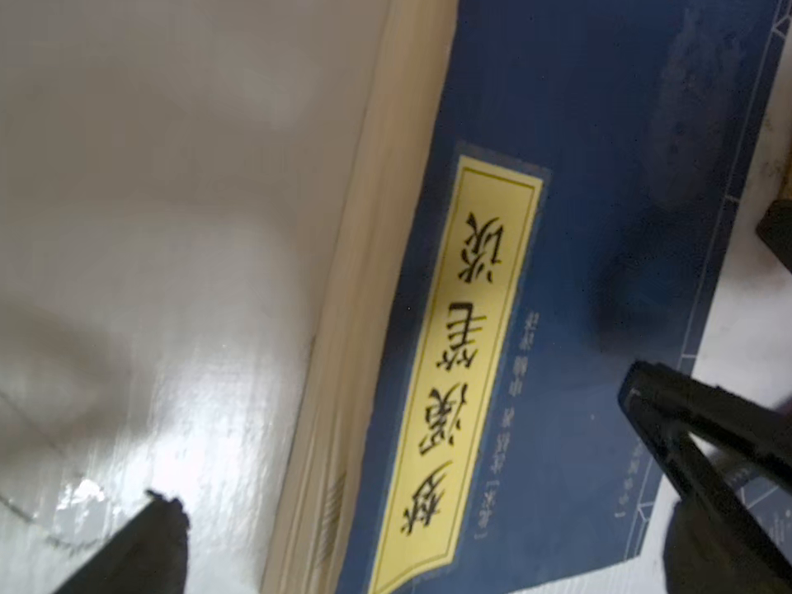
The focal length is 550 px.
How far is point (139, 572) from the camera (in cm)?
7.9
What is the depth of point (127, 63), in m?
0.099
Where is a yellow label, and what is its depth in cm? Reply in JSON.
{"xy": [487, 231], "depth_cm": 13.6}
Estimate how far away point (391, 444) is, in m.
0.134
